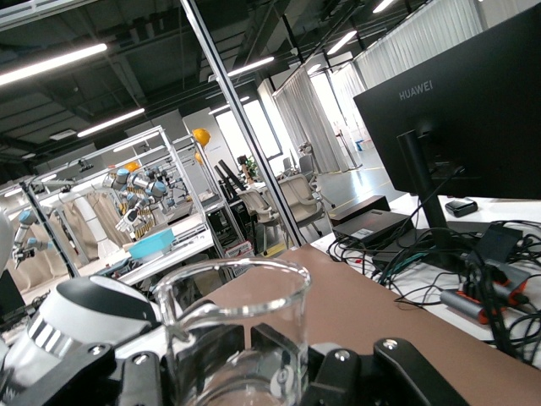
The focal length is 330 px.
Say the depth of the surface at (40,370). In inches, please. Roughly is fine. approximately 14 in
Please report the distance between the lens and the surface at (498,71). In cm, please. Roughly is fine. approximately 54 cm
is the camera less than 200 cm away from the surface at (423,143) yes
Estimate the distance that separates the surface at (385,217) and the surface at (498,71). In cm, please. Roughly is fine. approximately 63 cm
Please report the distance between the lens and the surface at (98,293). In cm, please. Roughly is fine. approximately 42 cm
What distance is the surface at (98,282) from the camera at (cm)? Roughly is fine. approximately 44 cm
